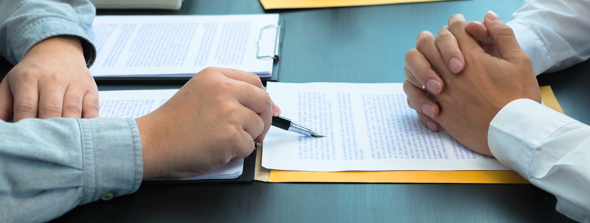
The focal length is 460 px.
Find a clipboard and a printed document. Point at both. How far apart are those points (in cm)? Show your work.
Clipboard: at (187, 78), depth ≈ 60.9 cm
Printed document: at (359, 131), depth ≈ 51.9 cm
Difference across the image ≈ 22.7 cm
Depth difference = 60.9 - 51.9 = 9.0 cm
Total distance = √(difference across the image² + depth difference²) = √(22.7² + 9.0²) = 24.4 cm
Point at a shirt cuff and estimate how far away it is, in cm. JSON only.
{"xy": [523, 132], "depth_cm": 45.5}
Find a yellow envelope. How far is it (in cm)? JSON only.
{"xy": [401, 176], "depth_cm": 46.2}
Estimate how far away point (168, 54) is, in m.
0.662
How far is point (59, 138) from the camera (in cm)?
40.0
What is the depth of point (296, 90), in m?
0.589
